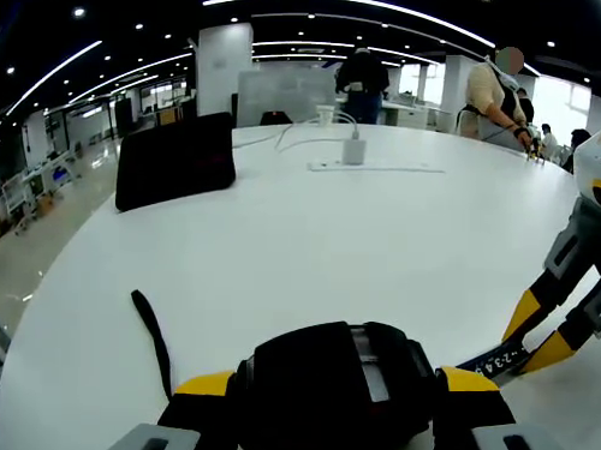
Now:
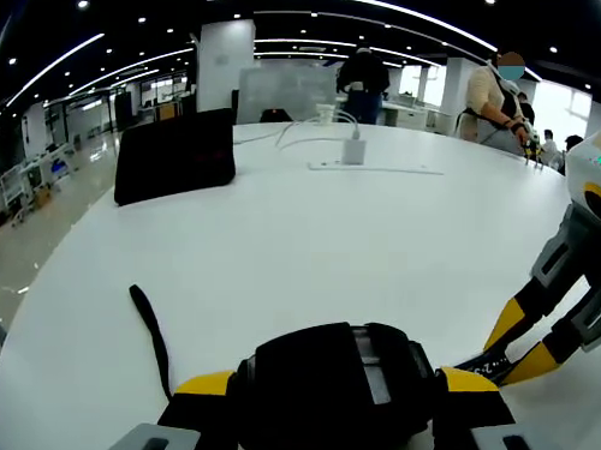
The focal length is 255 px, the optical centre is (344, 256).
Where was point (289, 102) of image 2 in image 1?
[288, 104]
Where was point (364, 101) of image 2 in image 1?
[364, 101]
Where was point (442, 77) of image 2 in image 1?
[442, 75]
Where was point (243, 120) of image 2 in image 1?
[243, 123]
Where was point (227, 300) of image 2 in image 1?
[229, 303]
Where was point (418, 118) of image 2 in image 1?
[419, 116]
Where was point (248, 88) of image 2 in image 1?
[247, 91]
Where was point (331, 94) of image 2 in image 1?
[330, 95]
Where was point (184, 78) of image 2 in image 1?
[183, 83]
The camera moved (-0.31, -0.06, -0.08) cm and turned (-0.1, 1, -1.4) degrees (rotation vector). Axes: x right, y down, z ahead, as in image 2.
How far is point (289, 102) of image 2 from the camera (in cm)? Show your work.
Match in image 1: (288, 104)
Lens distortion: too large to triangulate
Estimated depth ≈ 97.0 cm
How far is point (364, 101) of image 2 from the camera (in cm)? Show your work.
Match in image 1: (364, 101)
Lens distortion: too large to triangulate
Estimated depth ≈ 235.7 cm
